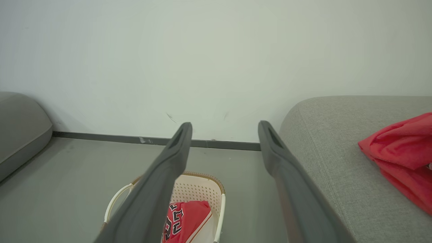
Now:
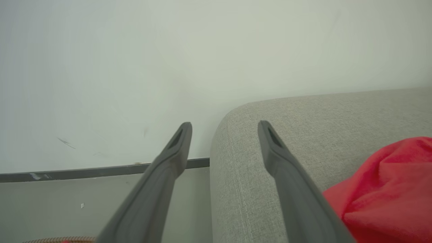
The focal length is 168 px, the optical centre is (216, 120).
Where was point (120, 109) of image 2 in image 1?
[214, 96]
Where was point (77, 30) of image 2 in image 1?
[202, 43]
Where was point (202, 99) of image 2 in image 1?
[275, 93]
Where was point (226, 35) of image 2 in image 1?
[303, 47]
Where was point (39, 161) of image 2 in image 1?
[148, 129]
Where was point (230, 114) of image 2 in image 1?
[302, 103]
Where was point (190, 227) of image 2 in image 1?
[253, 190]
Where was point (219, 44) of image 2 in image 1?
[296, 53]
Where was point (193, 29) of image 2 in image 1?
[278, 42]
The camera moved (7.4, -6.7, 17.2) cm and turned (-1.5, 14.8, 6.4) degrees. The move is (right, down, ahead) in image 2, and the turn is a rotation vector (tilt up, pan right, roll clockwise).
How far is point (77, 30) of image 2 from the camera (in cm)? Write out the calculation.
In image 1: (202, 43)
Lens distortion: too large to triangulate
Depth by eye ~ 32.8 cm
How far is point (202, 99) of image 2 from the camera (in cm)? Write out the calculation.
In image 1: (275, 93)
Lens distortion: small
With the camera's turn undone = (275, 93) rotated by (1.5, -14.8, -6.4) degrees = (226, 86)
Disparity in x = 226 - 202 = 24 px
Pixels from centre = 226 - 216 = 10 px
Depth = (focal length * move right - pixels from centre * move ahead) / disparity = (168 * 7.4 - 10 * 17.2) / 24 = (1243.2 - 172) / 24 = 1071.2 / 24 = 44.6 cm
